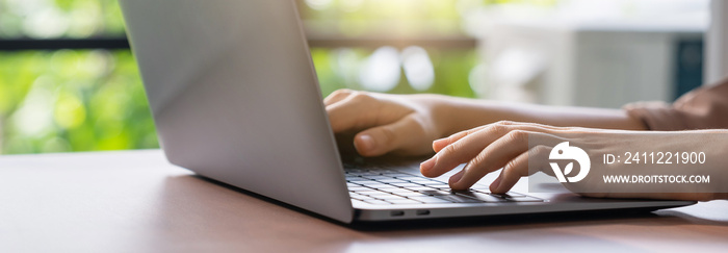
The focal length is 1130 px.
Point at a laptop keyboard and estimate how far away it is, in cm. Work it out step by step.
Position in the image: (416, 190)
Endpoints: (347, 183), (543, 200)
Size in the image = sqrt((543 - 347)^2 + (200 - 183)^2) = 197 px
Real size ≈ 12.5 cm
Depth = focal length * real size / size in the image = 1130 * 12.5 / 197 = 71.7 cm
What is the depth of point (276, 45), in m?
0.64
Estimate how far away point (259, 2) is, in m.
0.64
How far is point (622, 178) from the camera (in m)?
0.73
